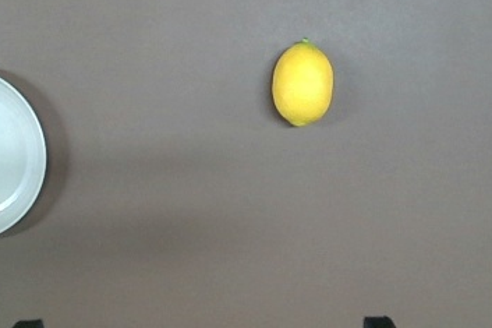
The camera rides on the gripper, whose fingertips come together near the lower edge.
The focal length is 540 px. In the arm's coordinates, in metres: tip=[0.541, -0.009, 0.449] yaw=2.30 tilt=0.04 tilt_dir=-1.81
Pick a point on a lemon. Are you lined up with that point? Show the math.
Lemon: pixel (301, 77)
Spot straight below the gripper: (236, 146)
Offset right in the image ≈ 0.069 m
Offset up in the image ≈ 0.078 m
Image right, in the arm's axes = (cos(yaw), sin(yaw)) = (cos(2.30), sin(2.30)) = (-0.666, 0.746)
Image up, in the arm's axes = (-sin(yaw), cos(yaw)) = (-0.746, -0.666)
Move = offset right · image right + offset up · image up = 0.069 · (-0.666, 0.746) + 0.078 · (-0.746, -0.666) = (-0.104, 0.000) m
Goal = tip + move = (0.541, -0.009) + (-0.104, 0.000) = (0.437, -0.009) m
Distance to move = √((-0.104)² + 0.000²) = 0.104 m
Lined up (within 0.02 m)? 0.104 ≥ 0.02, so no
